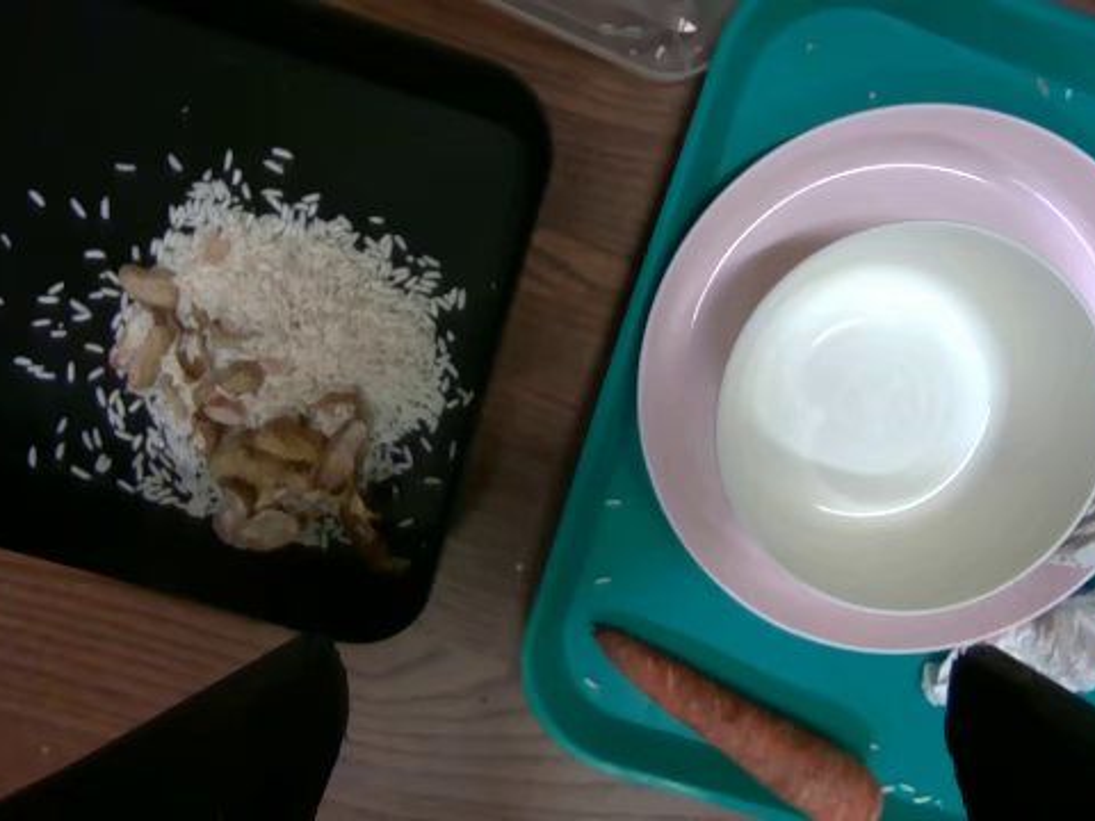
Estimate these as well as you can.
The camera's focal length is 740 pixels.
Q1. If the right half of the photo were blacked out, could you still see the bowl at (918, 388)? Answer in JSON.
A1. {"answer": "no"}

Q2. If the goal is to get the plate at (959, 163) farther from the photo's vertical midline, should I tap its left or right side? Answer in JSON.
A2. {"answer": "left"}

